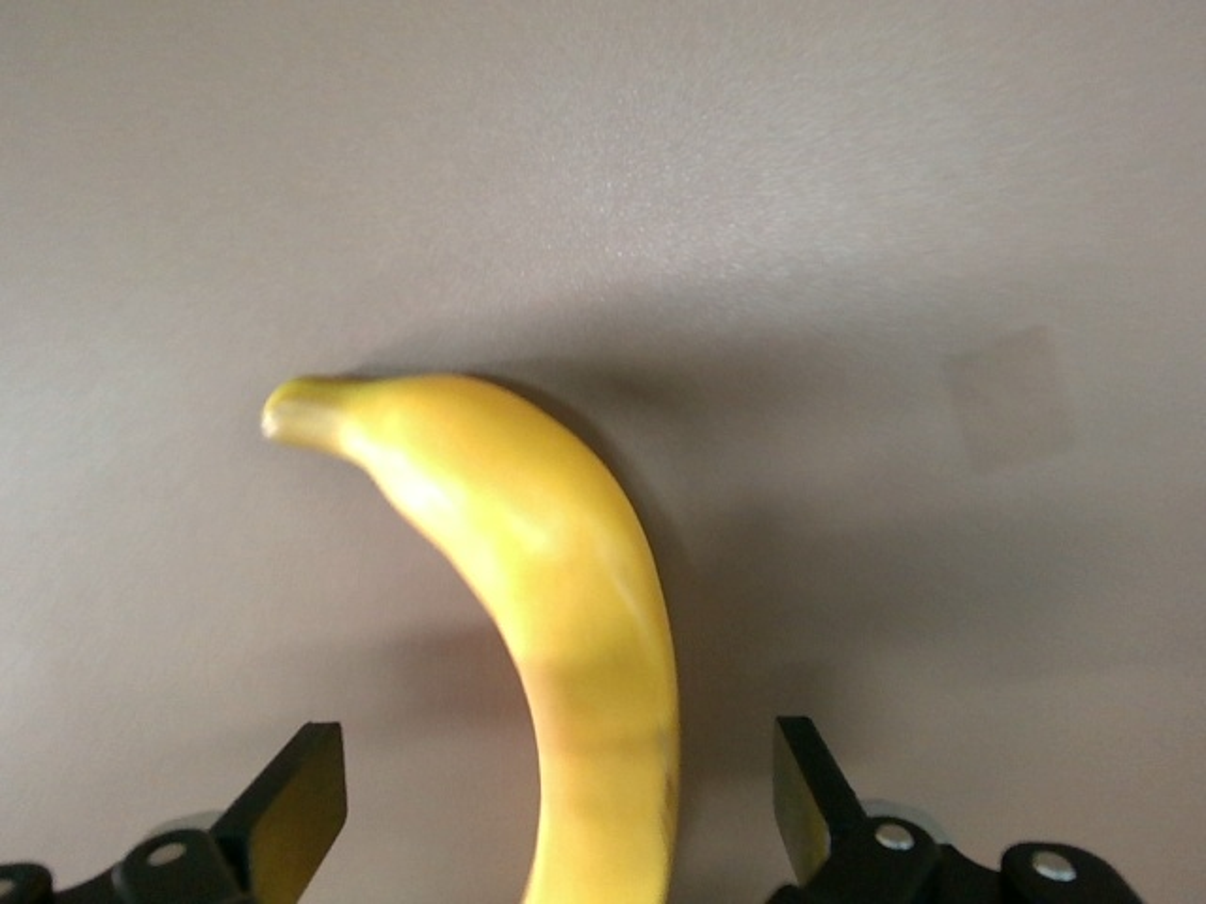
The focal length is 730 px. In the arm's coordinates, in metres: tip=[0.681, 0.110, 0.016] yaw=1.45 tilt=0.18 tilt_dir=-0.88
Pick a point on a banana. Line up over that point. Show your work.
Banana: at (568, 584)
Going straight down, the gripper lands at: (563, 736)
Error right in the picture ≈ 0.003 m
Error up in the picture ≈ 0.039 m
Picture right, in the arm's axes = (cos(yaw), sin(yaw)) = (cos(1.45), sin(1.45)) = (0.121, 0.993)
Picture up, in the arm's axes = (-sin(yaw), cos(yaw)) = (-0.993, 0.121)
Move = error right × picture right + error up × picture up = 0.003 × (0.121, 0.993) + 0.039 × (-0.993, 0.121) = (-0.038, 0.008) m
Goal = tip + move = (0.681, 0.110) + (-0.038, 0.008) = (0.643, 0.118) m
Distance to move = √((-0.038)² + 0.008²) = 0.039 m
Lined up to begin with (within 0.02 m)? 0.039 ≥ 0.02, so no
